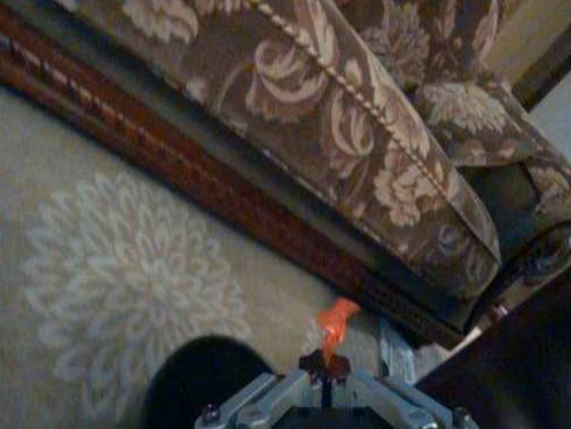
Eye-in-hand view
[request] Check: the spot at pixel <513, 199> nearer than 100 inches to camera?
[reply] Yes.
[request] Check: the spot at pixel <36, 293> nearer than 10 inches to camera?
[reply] No.
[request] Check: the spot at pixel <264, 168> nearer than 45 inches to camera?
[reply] Yes.
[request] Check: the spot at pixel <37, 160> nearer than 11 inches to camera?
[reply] No.
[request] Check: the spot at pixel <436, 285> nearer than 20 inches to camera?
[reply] No.
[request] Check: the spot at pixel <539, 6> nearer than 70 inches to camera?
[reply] No.
